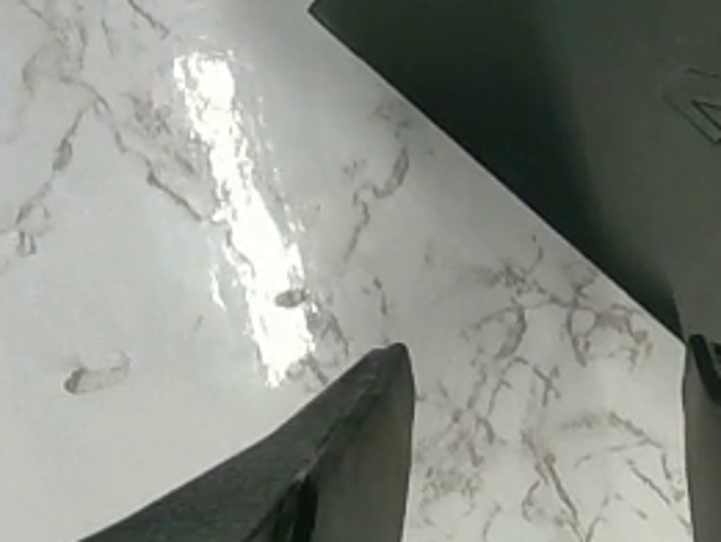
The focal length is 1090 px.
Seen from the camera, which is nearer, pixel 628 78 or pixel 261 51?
pixel 628 78

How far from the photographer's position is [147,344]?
18.9 centimetres

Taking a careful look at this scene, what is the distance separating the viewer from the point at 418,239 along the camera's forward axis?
180mm

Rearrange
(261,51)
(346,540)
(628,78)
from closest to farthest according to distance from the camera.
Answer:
(346,540) < (628,78) < (261,51)

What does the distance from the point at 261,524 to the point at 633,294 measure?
3.18 inches

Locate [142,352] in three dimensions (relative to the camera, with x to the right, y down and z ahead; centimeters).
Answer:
(-3.5, 1.3, 19.0)

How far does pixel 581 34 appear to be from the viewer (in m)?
0.15

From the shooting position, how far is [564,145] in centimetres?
14.9

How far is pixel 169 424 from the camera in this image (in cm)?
19.2

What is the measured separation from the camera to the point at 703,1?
143 mm

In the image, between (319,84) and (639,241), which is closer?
(639,241)

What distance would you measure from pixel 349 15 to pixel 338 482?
0.233ft

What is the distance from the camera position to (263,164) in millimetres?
180

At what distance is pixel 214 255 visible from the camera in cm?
18.4

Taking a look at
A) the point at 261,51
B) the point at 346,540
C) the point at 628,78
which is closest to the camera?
the point at 346,540

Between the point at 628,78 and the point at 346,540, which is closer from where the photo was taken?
the point at 346,540

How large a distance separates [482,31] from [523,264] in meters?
0.05

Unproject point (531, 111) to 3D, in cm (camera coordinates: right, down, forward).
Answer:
(2.4, -2.2, 14.9)

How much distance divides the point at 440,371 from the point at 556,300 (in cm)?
2.3

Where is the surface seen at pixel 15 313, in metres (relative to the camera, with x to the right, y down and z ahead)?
(-0.056, 0.007, 0.190)

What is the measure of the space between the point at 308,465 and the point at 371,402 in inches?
0.80

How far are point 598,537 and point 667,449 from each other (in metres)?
0.02

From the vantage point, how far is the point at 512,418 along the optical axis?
18.6 centimetres
